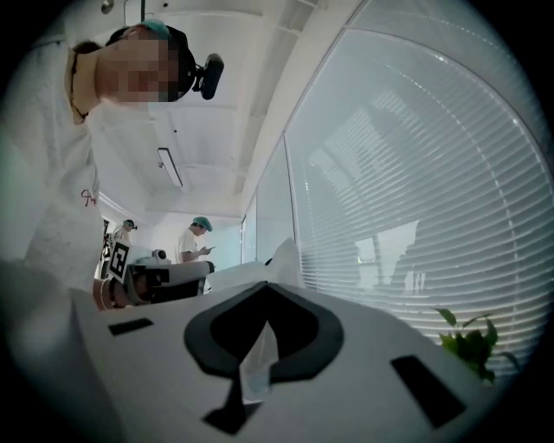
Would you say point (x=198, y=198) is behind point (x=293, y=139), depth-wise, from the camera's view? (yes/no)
yes
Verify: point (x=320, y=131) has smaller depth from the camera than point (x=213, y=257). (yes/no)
yes
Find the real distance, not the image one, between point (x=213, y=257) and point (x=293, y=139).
3.46 m
